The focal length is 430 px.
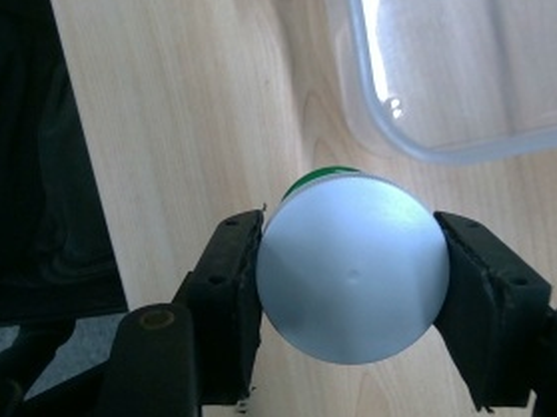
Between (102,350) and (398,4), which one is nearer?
(398,4)

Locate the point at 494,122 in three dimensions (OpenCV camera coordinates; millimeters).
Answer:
(129, -51, 250)

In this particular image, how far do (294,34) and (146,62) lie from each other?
0.282 ft

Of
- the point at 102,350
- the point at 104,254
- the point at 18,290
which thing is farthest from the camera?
the point at 102,350

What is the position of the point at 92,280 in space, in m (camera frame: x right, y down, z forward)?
(-0.172, 0.067, 0.413)

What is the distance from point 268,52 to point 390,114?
0.079m

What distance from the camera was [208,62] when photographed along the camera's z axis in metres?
0.253

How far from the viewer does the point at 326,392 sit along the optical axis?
0.881 feet

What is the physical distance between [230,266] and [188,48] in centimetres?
20.5

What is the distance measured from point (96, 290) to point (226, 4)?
297 mm

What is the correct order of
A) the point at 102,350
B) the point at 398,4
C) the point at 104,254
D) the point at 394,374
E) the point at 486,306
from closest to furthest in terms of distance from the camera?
1. the point at 486,306
2. the point at 398,4
3. the point at 394,374
4. the point at 104,254
5. the point at 102,350

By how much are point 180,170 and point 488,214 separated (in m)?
0.186

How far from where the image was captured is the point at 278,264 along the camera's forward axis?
89mm

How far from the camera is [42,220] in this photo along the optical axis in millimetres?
362

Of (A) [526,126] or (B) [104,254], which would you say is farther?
(B) [104,254]

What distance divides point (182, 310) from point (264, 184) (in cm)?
18.9

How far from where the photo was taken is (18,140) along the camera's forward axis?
32.7 cm

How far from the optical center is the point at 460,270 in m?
0.084

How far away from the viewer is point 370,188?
0.286ft

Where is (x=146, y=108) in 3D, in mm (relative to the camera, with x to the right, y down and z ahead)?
(-75, -57, 256)

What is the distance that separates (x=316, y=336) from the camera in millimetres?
91

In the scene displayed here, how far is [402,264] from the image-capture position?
0.087 meters

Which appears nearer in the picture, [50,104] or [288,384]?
[288,384]
